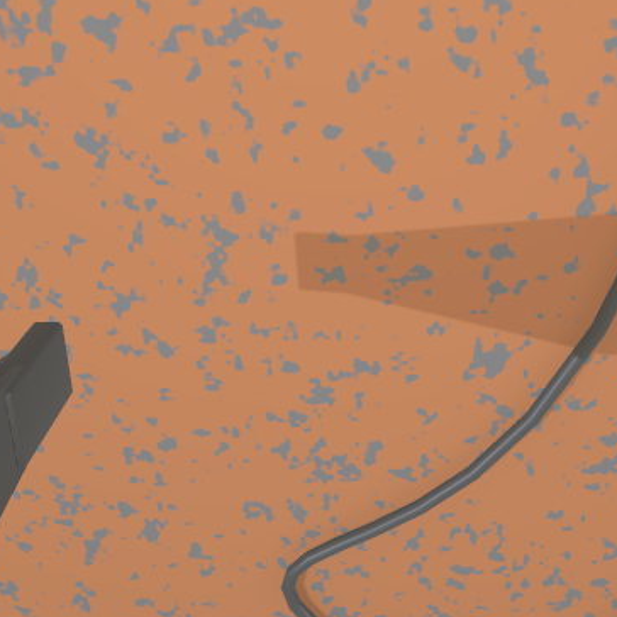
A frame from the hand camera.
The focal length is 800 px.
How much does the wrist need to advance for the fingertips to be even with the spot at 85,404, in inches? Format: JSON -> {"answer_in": 1.8}
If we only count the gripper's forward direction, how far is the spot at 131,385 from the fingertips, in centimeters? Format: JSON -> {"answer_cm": 4.6}
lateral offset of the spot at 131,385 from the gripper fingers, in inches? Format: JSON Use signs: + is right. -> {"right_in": -2.1}
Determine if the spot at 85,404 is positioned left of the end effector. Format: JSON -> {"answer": true}
